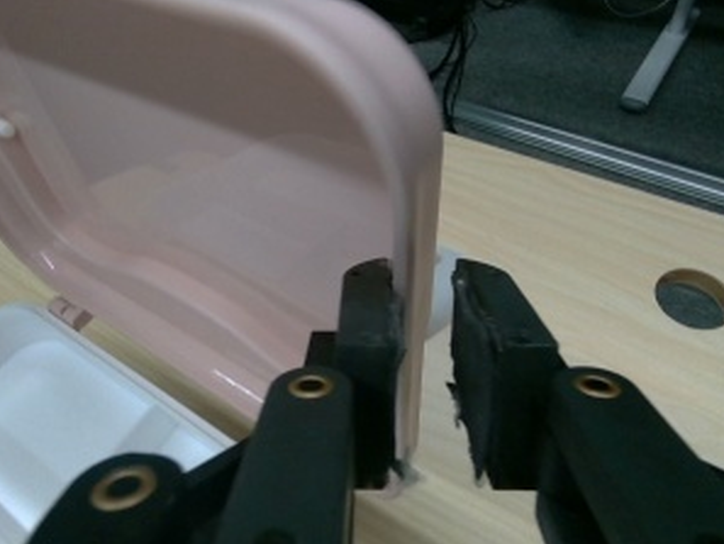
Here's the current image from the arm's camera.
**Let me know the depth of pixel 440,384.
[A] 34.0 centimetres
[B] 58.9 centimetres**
A

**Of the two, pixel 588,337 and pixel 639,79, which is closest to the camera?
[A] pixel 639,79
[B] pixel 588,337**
B

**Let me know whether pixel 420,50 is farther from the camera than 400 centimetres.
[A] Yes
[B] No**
B

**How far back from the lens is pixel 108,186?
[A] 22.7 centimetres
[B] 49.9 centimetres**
A

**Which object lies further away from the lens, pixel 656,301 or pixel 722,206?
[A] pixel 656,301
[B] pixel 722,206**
B

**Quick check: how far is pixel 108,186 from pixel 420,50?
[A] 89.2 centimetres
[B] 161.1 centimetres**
B

